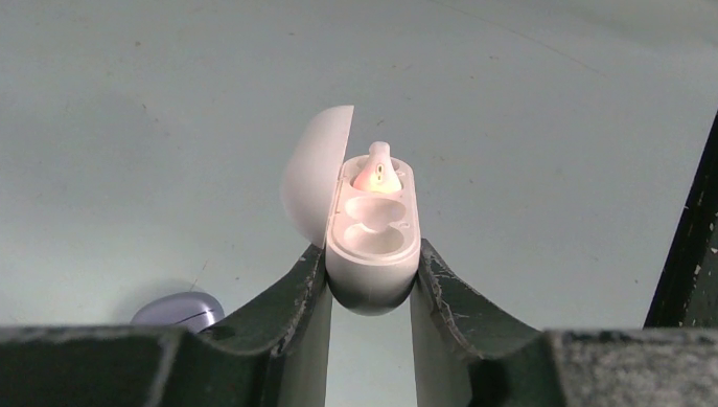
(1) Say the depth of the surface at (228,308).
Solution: 33.2 centimeters
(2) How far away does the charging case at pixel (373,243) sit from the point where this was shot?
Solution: 11.6 centimeters
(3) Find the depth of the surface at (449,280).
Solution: 10.6 centimeters
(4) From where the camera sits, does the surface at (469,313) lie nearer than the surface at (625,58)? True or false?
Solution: true
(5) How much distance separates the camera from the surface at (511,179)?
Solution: 34.4 centimeters
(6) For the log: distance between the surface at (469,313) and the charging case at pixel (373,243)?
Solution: 3.7 centimeters
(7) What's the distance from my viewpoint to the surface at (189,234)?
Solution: 34.3 centimeters
